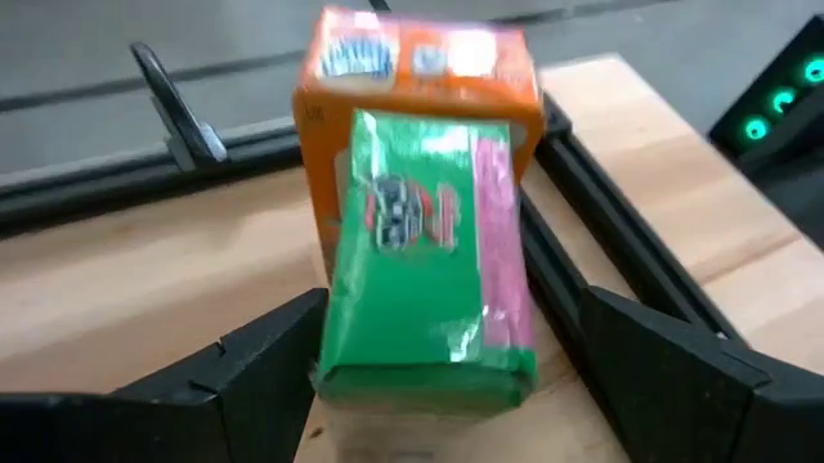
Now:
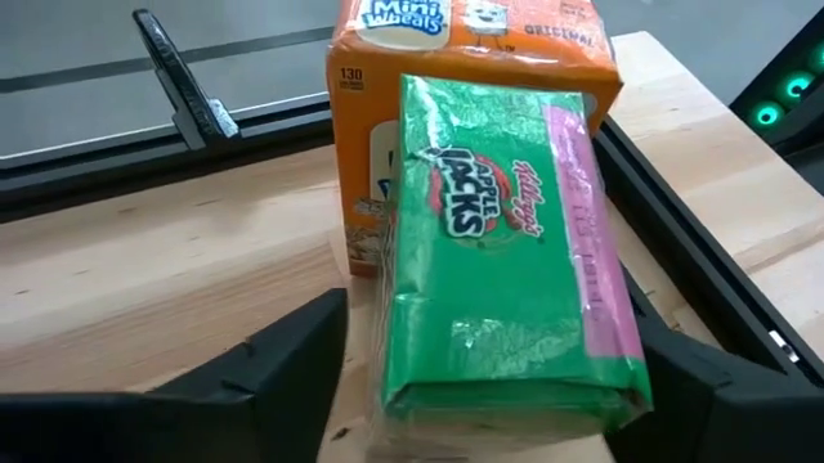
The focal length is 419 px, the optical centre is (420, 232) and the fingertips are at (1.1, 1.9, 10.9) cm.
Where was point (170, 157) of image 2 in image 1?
[164, 177]
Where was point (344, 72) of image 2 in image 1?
[307, 109]
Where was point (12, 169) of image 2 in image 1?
[13, 190]
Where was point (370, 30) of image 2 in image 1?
[327, 74]
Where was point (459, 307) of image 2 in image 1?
[382, 306]
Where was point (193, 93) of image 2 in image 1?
[185, 119]
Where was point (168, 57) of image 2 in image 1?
[161, 88]
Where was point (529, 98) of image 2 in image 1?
[461, 130]
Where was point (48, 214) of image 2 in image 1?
[48, 231]
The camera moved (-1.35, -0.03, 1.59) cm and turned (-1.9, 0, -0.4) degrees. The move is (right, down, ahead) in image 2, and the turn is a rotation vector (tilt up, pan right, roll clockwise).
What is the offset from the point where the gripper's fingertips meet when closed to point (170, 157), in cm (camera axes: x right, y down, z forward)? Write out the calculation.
Same point in image 1: (164, 177)
Lens distortion: small
Corrected for the turn = (164, 177) rotated by (1.9, 0, 0.4) degrees = (163, 161)
Shift in x = 163 - 170 = -7 px, too small to triangulate
Estimated depth ≈ 20.5 cm
Right of the camera ≈ -12.4 cm
Down from the camera ≈ -3.7 cm
Offset = (right, down, depth) - fingertips = (-12.4, -3.7, 20.5) - (1.1, 1.9, 10.9) = (-13.5, -5.6, 9.6) cm
Is that point where the fingertips would close? no
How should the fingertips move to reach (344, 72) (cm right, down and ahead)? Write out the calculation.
Same point in image 1: (307, 109)
Lens distortion: small
Corrected for the turn = (307, 109) rotated by (1.9, 0, 0.4) degrees = (307, 93)
Shift in x = 307 - 344 = -37 px
Pixels from centre = 307 - 420 = -113 px
Depth = (focal length · move right - pixels from centre · move ahead) / shift = (419 · (-1.35) - (-113) · 1.59) / (-37) = (-565.65 - (-179.67)) / (-37) = -385.98 / (-37) = 10.4 cm
Right of the camera = (x - centre x) · depth / focal length = (344 - 420) · 10.4 / 419 = -1.9 cm
Down from the camera = (y - centre y) · depth / focal length = (72 - 232) · 10.4 / 419 = -4.0 cm
Offset = (right, down, depth) - fingertips = (-1.9, -4.0, 10.4) - (1.1, 1.9, 10.9) = (-3.0, -5.9, -0.5) cm
Is that point where the fingertips would close? no
